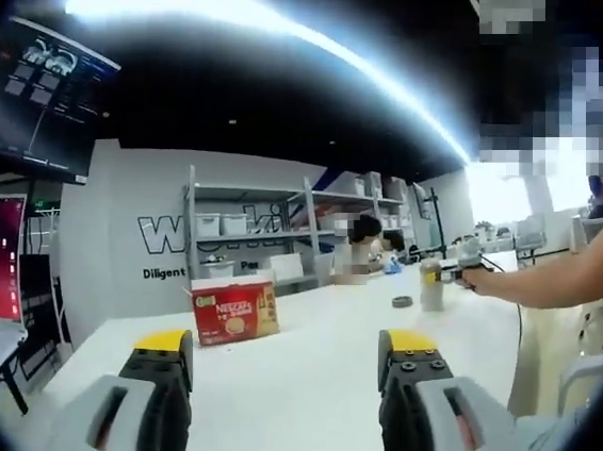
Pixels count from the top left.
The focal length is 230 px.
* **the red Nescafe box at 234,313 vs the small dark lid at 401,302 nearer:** The red Nescafe box
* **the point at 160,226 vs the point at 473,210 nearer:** The point at 160,226
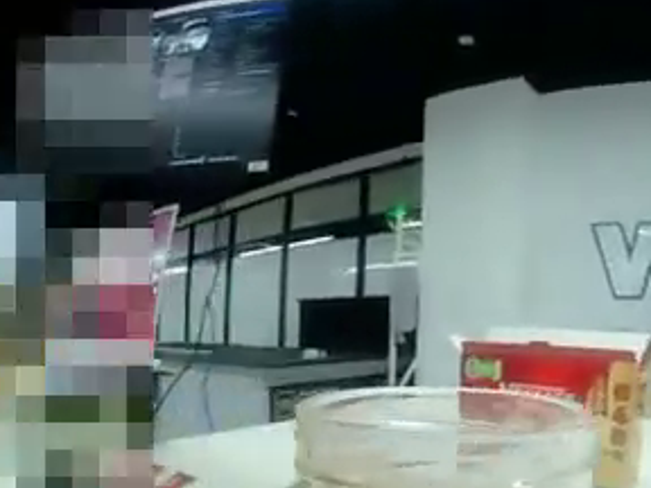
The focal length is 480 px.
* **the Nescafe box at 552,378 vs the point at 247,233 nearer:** The Nescafe box at 552,378
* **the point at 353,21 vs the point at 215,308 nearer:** The point at 353,21
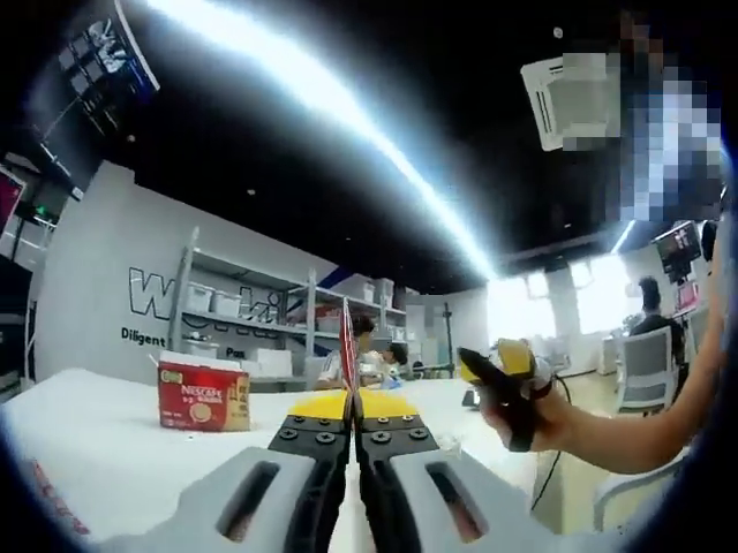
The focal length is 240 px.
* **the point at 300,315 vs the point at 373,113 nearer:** The point at 373,113
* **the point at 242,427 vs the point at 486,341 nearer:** The point at 242,427
